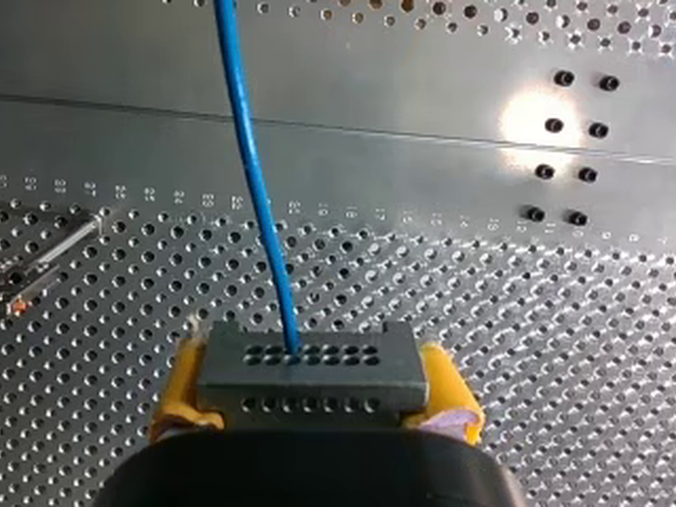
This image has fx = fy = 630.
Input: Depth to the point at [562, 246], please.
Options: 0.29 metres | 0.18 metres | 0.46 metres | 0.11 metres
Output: 0.46 metres
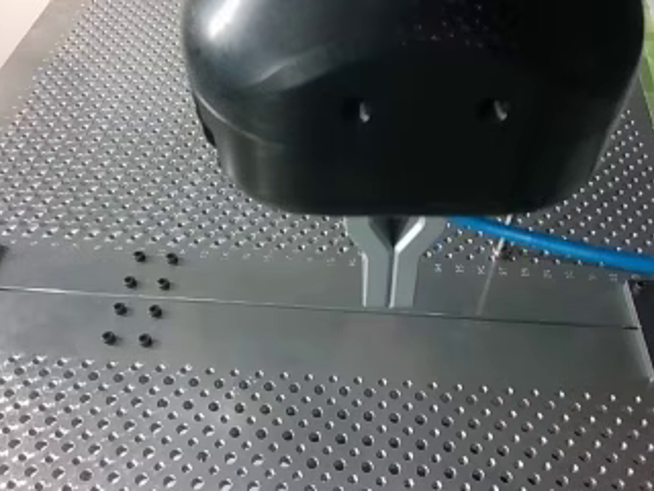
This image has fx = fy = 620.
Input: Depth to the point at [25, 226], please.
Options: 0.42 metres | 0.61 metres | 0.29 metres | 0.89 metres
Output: 0.61 metres
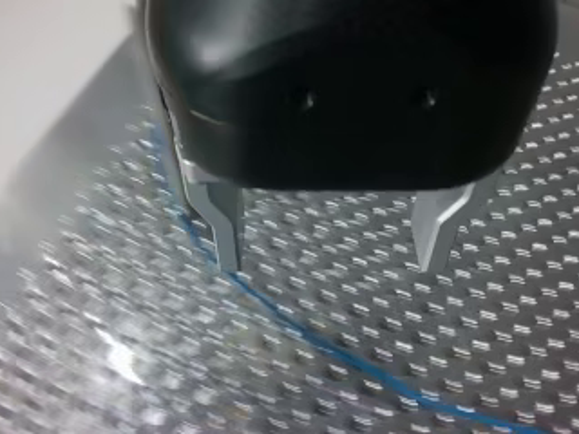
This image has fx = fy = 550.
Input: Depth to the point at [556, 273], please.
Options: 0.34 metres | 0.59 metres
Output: 0.34 metres
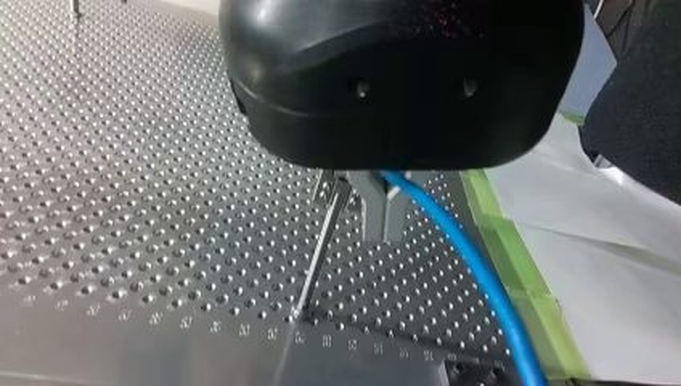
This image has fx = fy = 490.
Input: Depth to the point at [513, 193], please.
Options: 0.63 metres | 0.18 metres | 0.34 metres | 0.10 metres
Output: 0.63 metres
